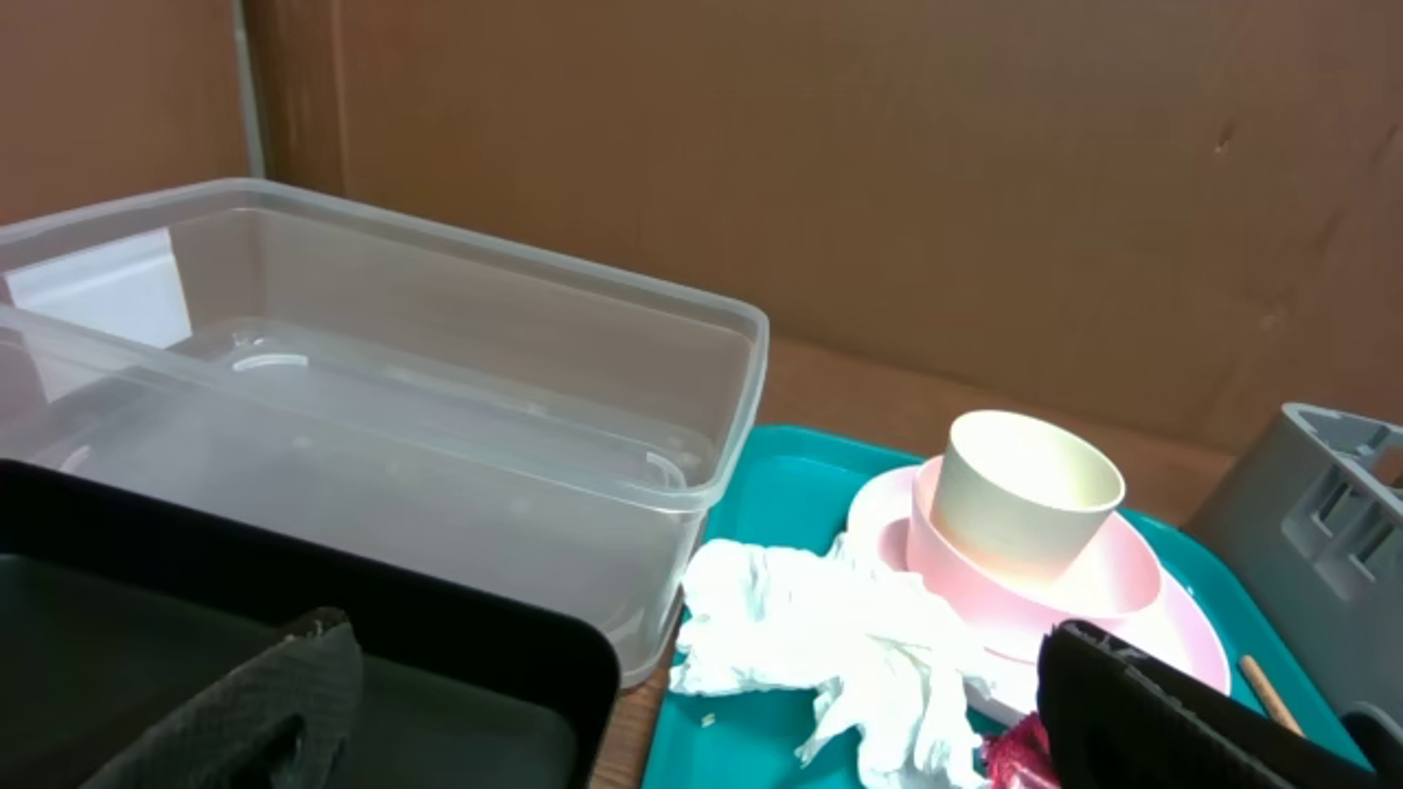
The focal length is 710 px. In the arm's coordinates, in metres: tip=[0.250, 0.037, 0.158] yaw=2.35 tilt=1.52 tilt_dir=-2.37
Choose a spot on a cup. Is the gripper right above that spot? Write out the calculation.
Cup: pixel (1020, 494)
Going straight down, the gripper lands: below the picture
Error right in the picture: about 0.147 m
Error up in the picture: about 0.168 m
Picture right, in the arm's axes = (cos(yaw), sin(yaw)) = (cos(2.35), sin(2.35)) = (-0.703, 0.711)
Picture up, in the arm's axes = (-sin(yaw), cos(yaw)) = (-0.711, -0.703)
Move = error right * picture right + error up * picture up = 0.147 * (-0.703, 0.711) + 0.168 * (-0.711, -0.703) = (-0.223, -0.014) m
Target = tip + move = (0.250, 0.037) + (-0.223, -0.014) = (0.027, 0.023) m
Distance to move = sqrt((-0.223)^2 + (-0.014)^2) = 0.223 m
Lined up (within 0.02 m)? 0.223 >= 0.02, so no
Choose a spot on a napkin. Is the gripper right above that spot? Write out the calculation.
Napkin: pixel (834, 645)
Going straight down, the gripper lands: below the picture
Error right in the picture: about 0.077 m
Error up in the picture: about 0.122 m
Picture right, in the arm's axes = (cos(yaw), sin(yaw)) = (cos(2.35), sin(2.35)) = (-0.703, 0.711)
Picture up, in the arm's axes = (-sin(yaw), cos(yaw)) = (-0.711, -0.703)
Move = error right * picture right + error up * picture up = 0.077 * (-0.703, 0.711) + 0.122 * (-0.711, -0.703) = (-0.141, -0.031) m
Target = tip + move = (0.250, 0.037) + (-0.141, -0.031) = (0.109, 0.006) m
Distance to move = sqrt((-0.141)^2 + (-0.031)^2) = 0.144 m
Lined up (within 0.02 m)? 0.144 >= 0.02, so no
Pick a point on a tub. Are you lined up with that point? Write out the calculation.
Tub: pixel (397, 373)
Going straight down, the gripper lands: below the picture
Error right in the picture: about -0.163 m
Error up in the picture: about 0.329 m
Picture right, in the arm's axes = (cos(yaw), sin(yaw)) = (cos(2.35), sin(2.35)) = (-0.703, 0.711)
Picture up, in the arm's axes = (-sin(yaw), cos(yaw)) = (-0.711, -0.703)
Move = error right * picture right + error up * picture up = -0.163 * (-0.703, 0.711) + 0.329 * (-0.711, -0.703) = (-0.119, -0.347) m
Target = tip + move = (0.250, 0.037) + (-0.119, -0.347) = (0.131, -0.310) m
Distance to move = sqrt((-0.119)^2 + (-0.347)^2) = 0.367 m
Lined up (within 0.02 m)? 0.367 >= 0.02, so no
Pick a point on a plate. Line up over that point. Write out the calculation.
Plate: pixel (1187, 630)
Going straight down, the gripper lands: below the picture
Error right in the picture: about 0.280 m
Error up in the picture: about 0.188 m
Picture right, in the arm's axes = (cos(yaw), sin(yaw)) = (cos(2.35), sin(2.35)) = (-0.703, 0.711)
Picture up, in the arm's axes = (-sin(yaw), cos(yaw)) = (-0.711, -0.703)
Move = error right * picture right + error up * picture up = 0.280 * (-0.703, 0.711) + 0.188 * (-0.711, -0.703) = (-0.331, 0.067) m
Target = tip + move = (0.250, 0.037) + (-0.331, 0.067) = (-0.081, 0.104) m
Distance to move = sqrt((-0.331)^2 + 0.067^2) = 0.338 m
Lined up before moving (within 0.02 m)? 0.338 >= 0.02, so no
